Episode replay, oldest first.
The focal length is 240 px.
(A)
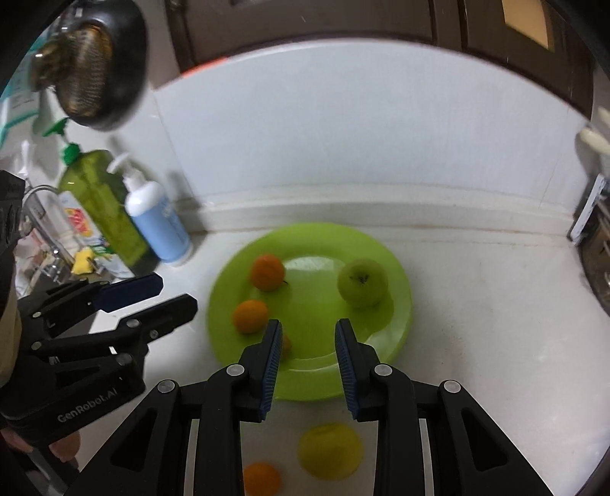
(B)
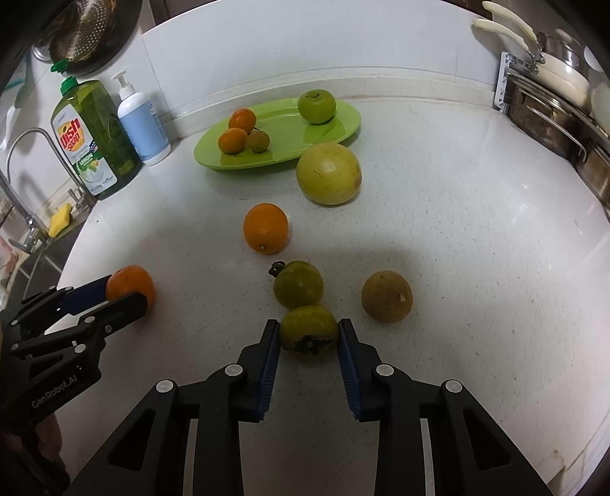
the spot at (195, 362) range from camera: 0.127m
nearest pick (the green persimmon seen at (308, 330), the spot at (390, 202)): the green persimmon seen at (308, 330)
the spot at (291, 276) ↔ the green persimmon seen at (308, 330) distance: 0.033m
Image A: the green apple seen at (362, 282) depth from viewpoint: 0.212m
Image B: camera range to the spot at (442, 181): 0.193m
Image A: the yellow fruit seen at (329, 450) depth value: 0.122m
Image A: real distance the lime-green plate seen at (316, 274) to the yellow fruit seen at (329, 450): 0.192m
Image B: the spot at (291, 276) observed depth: 0.127m
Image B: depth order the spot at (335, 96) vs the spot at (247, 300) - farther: the spot at (335, 96)
